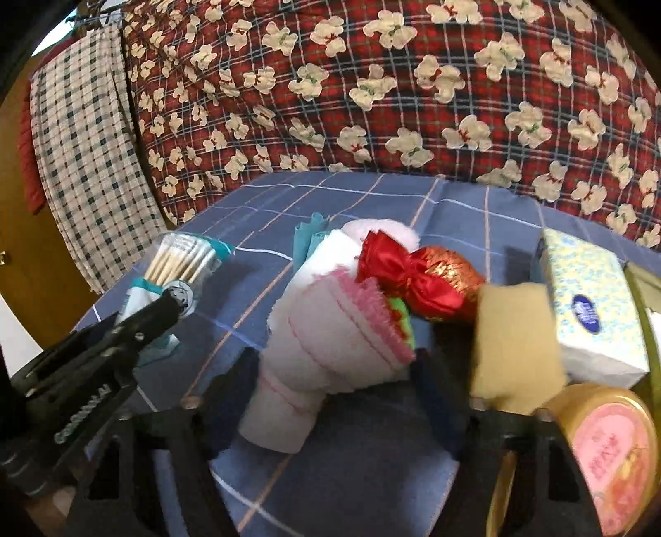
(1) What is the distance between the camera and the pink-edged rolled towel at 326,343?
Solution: Estimated at 0.092 metres.
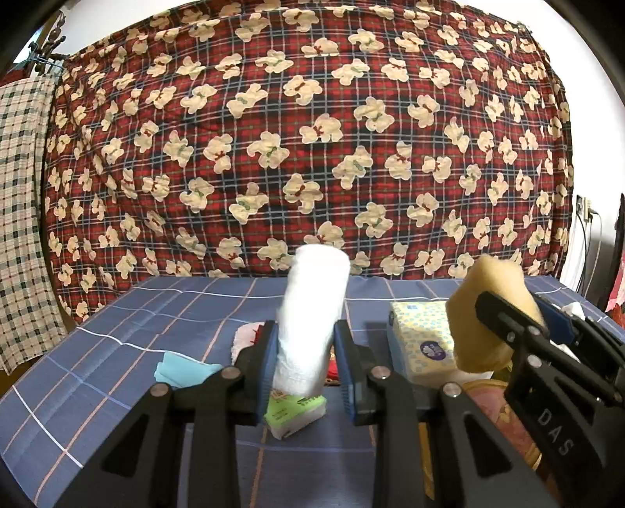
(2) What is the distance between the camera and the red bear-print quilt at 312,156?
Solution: Estimated at 0.392 metres.
